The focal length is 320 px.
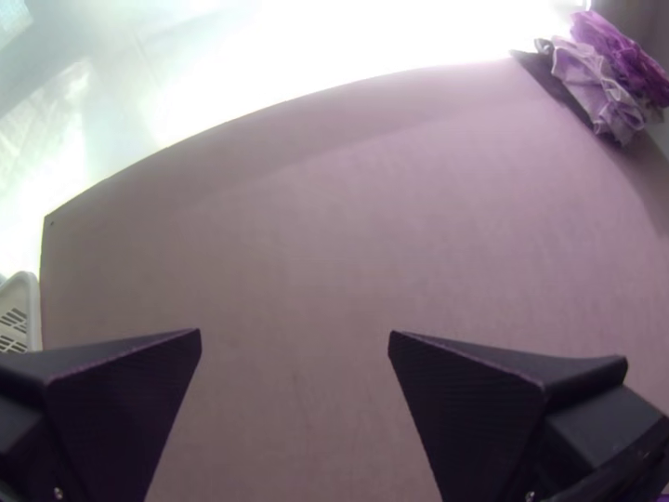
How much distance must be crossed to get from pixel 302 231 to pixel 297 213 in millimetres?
22

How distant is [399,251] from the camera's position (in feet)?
1.00

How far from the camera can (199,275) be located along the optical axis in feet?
0.97

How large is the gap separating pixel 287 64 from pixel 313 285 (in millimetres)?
406

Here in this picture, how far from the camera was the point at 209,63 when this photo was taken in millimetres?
420

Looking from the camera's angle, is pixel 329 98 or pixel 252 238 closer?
pixel 252 238

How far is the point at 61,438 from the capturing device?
1.33 inches

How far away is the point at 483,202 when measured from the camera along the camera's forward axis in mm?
333

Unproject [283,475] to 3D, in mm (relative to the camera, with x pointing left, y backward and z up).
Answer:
(35, -213, -183)

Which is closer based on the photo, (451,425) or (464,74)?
(451,425)

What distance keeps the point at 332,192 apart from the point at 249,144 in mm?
131

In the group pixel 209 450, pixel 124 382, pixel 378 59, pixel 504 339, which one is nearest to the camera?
pixel 124 382

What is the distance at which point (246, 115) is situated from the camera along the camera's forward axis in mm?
406

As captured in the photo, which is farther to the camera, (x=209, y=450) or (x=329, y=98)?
(x=329, y=98)

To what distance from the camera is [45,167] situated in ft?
1.26

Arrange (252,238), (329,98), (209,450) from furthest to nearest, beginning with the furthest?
1. (329,98)
2. (252,238)
3. (209,450)

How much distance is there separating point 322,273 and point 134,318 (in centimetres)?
19.7

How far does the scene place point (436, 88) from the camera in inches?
16.94

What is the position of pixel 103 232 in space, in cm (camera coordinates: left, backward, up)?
(28.3, -32.2, 2.4)

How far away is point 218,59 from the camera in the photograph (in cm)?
42.3

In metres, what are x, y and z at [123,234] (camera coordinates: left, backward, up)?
(0.248, -0.320, 0.021)

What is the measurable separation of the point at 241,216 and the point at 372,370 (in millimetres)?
202

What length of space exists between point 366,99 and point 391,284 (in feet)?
0.90
